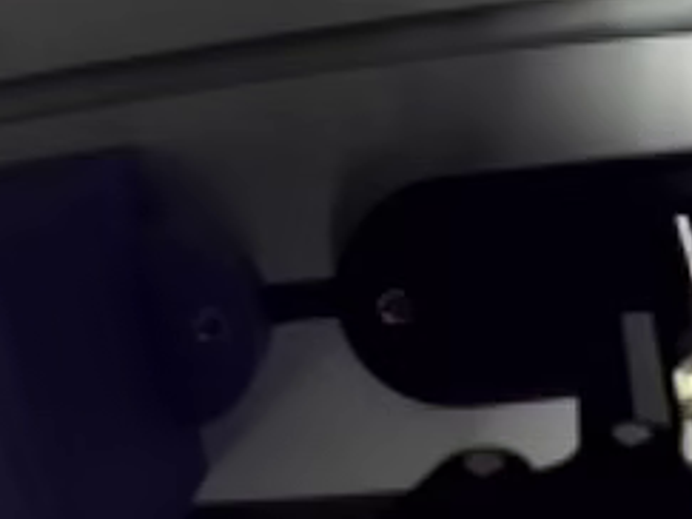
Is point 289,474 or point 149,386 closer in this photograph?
point 149,386

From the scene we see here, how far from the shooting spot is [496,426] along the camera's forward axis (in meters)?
0.226

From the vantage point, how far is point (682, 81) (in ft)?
0.652

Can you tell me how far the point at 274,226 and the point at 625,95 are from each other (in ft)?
0.243

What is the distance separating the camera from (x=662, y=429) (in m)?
0.135

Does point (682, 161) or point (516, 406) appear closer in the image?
point (682, 161)

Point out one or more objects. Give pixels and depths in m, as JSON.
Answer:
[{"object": "black oval holder", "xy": [485, 275], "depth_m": 0.208}]

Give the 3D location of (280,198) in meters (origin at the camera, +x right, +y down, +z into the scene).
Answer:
(-0.013, -0.012, 0.220)

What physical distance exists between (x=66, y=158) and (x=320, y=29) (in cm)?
5.9

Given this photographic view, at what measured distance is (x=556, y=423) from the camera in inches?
8.82

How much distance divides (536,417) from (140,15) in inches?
4.55

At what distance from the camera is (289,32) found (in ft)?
0.688

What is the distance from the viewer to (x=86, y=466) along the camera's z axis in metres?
0.184

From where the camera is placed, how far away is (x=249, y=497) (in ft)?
0.795

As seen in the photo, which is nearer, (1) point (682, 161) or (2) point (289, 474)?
(1) point (682, 161)

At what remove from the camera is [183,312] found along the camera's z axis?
0.220 meters

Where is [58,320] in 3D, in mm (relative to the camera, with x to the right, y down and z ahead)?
(-49, 10, 180)

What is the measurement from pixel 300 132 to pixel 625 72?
0.064 metres
